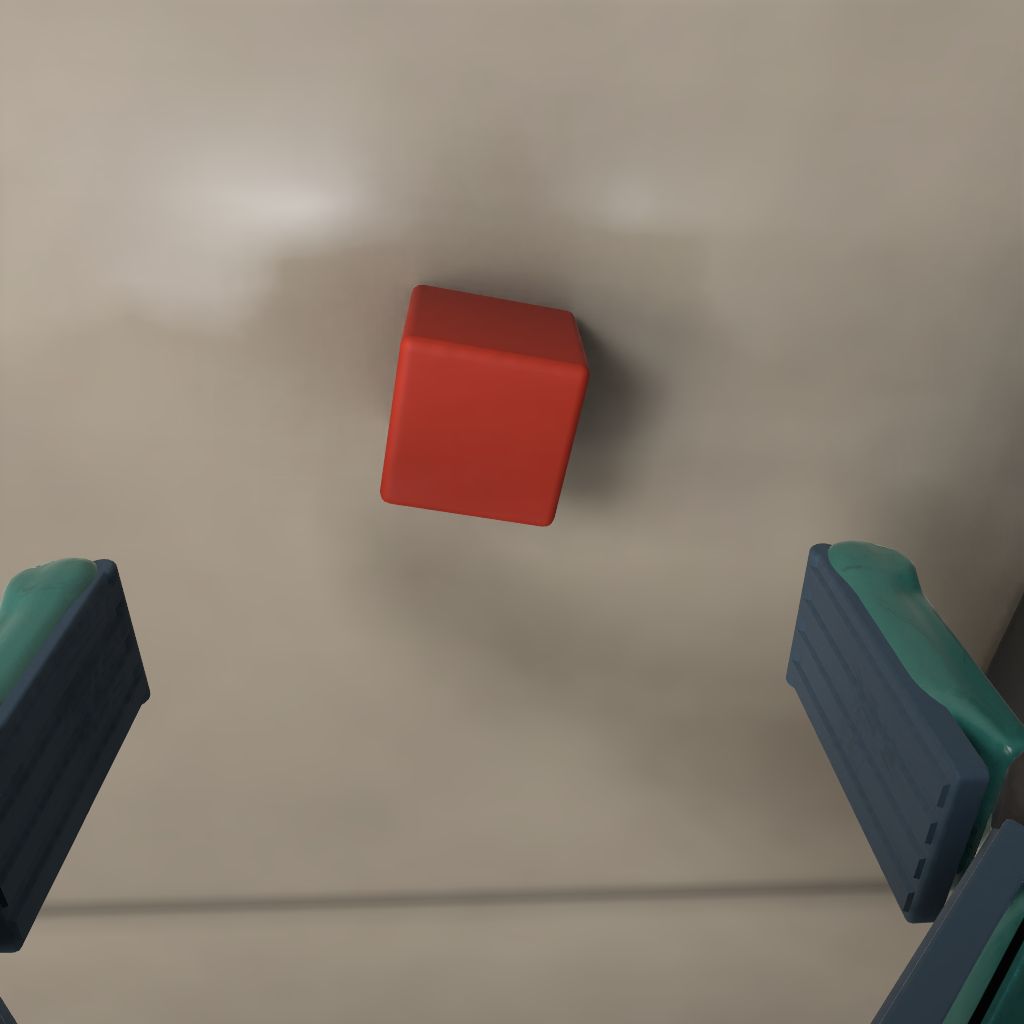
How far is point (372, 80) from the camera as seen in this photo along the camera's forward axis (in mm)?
159

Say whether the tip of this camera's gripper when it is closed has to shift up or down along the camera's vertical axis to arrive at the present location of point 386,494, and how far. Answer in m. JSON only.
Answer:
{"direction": "up", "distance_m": 0.018}

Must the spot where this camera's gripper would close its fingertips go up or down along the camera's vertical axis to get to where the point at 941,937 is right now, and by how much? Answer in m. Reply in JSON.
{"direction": "down", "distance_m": 0.020}

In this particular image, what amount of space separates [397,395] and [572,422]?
3.0cm

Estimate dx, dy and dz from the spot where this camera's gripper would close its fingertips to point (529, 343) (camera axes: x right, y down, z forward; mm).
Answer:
(9, -44, 22)

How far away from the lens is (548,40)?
157 mm

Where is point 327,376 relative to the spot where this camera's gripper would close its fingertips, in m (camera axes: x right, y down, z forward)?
(-0.031, -0.043, 0.050)

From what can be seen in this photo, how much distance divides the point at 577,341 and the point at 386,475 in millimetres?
41

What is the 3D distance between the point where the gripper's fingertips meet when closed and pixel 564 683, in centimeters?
9.8

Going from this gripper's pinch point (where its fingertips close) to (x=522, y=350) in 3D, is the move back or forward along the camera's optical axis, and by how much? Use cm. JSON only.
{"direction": "forward", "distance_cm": 1.8}

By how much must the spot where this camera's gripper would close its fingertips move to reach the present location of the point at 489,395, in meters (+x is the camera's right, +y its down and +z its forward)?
(0.003, -0.035, 0.019)

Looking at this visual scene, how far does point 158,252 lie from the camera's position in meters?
0.172

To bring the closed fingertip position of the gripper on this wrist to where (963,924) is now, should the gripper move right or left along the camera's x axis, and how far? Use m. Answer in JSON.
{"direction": "right", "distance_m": 0.044}

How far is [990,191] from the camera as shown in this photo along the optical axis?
171mm

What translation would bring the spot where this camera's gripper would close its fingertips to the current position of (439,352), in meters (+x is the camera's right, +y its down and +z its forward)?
(-0.005, -0.041, 0.015)

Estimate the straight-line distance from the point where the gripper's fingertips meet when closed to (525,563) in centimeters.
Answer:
7.5

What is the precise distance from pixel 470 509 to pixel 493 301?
4.1 centimetres

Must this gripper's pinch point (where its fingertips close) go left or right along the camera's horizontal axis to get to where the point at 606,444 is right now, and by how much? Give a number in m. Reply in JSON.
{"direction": "right", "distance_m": 0.026}

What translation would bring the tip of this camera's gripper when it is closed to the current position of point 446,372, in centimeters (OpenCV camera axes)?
(-0.4, -3.8, 1.7)

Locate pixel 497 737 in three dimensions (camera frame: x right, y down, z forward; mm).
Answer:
(-4, 58, 236)
